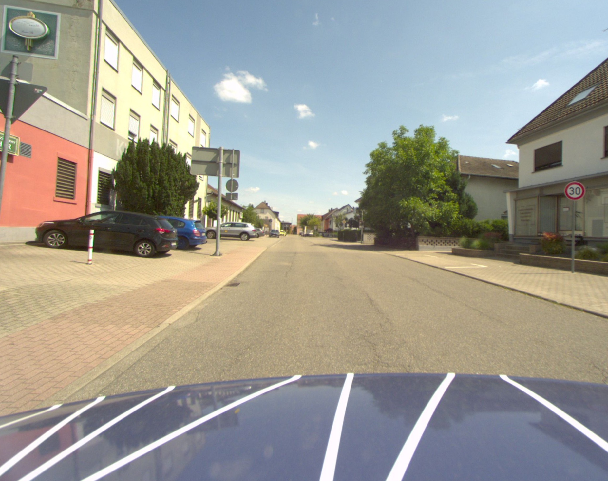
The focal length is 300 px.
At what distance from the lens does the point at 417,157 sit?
66.9ft

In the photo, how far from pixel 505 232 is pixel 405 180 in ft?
28.8

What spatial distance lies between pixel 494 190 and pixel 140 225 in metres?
25.7

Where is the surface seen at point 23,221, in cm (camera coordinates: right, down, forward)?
(-917, -69, 1164)

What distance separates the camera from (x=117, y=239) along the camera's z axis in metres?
11.1

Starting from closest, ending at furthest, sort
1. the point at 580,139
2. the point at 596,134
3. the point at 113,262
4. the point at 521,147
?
the point at 113,262 < the point at 596,134 < the point at 580,139 < the point at 521,147

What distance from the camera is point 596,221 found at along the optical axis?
38.2ft

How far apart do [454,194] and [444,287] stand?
17014 millimetres

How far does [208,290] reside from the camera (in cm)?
805

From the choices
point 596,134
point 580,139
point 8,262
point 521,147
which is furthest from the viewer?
point 521,147

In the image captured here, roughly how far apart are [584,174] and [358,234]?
94.5ft

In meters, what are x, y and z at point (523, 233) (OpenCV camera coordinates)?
(13.18, -0.35, 15.95)

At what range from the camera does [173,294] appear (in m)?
7.45

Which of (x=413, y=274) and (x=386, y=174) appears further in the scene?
(x=386, y=174)

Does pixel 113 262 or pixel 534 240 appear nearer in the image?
pixel 113 262

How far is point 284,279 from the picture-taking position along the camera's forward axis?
31.7ft

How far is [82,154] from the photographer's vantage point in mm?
14113

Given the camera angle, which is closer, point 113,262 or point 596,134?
point 113,262

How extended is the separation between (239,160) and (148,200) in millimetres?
5238

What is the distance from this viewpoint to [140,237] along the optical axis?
11.1 meters

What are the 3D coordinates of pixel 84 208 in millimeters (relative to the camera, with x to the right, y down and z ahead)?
(-9180, -1441, 14440)

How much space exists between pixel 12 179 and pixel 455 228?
22.6 metres

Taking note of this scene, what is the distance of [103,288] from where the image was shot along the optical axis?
744 cm
